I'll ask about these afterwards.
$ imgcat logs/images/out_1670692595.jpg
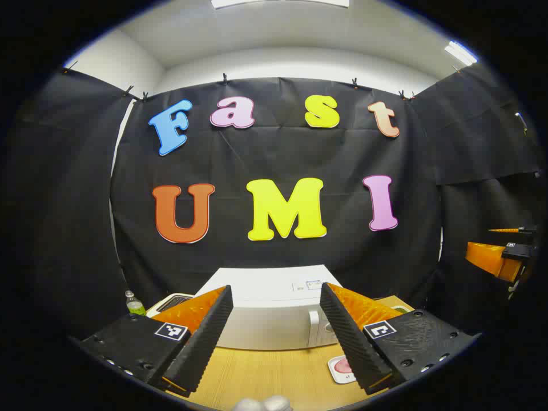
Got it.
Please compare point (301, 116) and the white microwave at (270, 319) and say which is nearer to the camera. The white microwave at (270, 319)
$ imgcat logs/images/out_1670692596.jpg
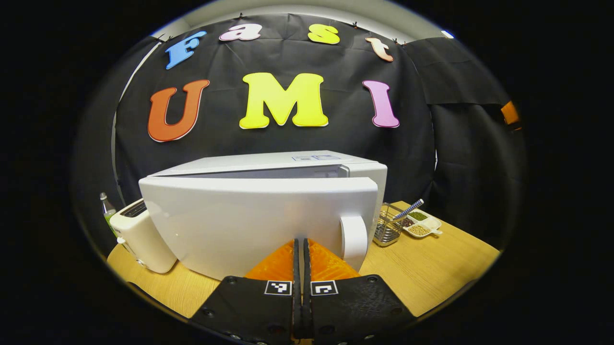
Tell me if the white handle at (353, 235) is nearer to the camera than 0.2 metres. Yes
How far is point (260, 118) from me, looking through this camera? 0.506 metres
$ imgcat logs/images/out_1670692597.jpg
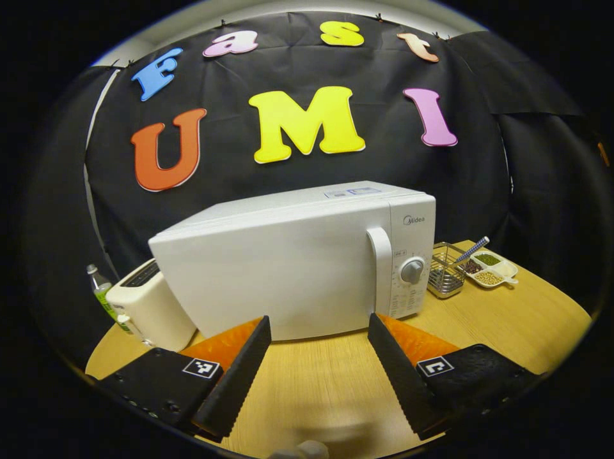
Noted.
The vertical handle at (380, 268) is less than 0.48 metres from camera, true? Yes
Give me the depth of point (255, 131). 0.535 metres
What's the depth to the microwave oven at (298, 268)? 0.243 metres
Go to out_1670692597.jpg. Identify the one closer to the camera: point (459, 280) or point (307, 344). Point (307, 344)
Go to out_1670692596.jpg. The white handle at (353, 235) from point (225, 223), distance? 0.120 metres
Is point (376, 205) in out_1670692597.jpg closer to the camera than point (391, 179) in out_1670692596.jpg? Yes
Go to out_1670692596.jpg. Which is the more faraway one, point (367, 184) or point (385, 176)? Point (385, 176)
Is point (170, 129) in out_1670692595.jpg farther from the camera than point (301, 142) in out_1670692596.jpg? Yes
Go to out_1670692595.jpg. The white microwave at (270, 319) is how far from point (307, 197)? 0.552 metres
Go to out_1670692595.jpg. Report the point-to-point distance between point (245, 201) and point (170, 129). 0.571 metres
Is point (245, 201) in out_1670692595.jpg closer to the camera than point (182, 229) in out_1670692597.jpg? No
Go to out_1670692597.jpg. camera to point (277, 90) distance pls 0.506 metres
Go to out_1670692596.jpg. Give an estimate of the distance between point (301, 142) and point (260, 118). 0.185 metres
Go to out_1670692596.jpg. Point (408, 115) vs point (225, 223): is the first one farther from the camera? Yes
